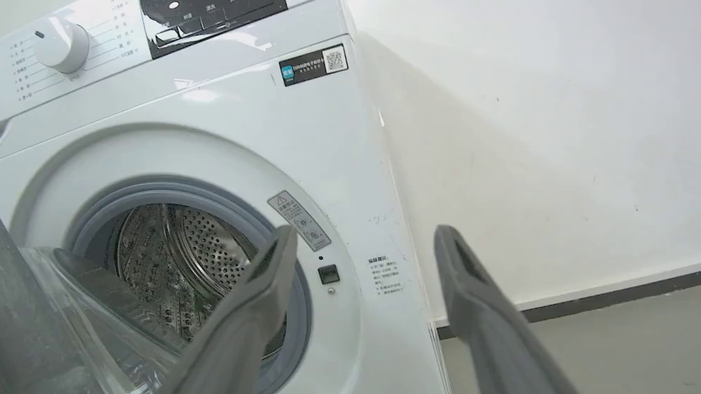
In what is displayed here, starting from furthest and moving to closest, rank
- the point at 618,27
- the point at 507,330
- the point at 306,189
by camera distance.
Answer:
the point at 618,27
the point at 306,189
the point at 507,330

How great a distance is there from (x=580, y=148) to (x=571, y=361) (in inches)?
19.51

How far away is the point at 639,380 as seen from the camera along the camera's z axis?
646 millimetres

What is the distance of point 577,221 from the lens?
85.0 cm

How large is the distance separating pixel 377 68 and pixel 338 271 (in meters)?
0.578

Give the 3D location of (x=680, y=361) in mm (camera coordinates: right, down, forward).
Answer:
(682, 340, 655)

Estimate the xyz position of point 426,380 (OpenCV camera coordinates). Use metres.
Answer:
(0.093, 0.225, 0.411)

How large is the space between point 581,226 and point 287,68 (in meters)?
0.840

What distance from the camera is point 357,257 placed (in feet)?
1.257

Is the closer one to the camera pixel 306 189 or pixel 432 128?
pixel 306 189

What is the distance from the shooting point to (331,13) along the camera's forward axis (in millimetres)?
337

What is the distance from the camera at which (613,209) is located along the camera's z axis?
83.3 cm

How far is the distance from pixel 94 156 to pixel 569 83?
2.970 feet

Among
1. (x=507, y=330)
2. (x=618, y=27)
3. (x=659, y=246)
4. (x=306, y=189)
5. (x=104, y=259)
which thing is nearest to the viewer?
(x=507, y=330)

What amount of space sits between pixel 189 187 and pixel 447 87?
2.076ft

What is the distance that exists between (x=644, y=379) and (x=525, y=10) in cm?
81.2

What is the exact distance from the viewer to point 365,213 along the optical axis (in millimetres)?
372

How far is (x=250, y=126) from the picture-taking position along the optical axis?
0.369m

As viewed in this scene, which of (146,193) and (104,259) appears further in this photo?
(104,259)

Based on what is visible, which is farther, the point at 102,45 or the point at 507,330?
the point at 102,45

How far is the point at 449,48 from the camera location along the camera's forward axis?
2.621 feet

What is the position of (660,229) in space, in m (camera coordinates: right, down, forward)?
(0.777, 0.080, 0.829)

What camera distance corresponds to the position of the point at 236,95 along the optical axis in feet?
1.197
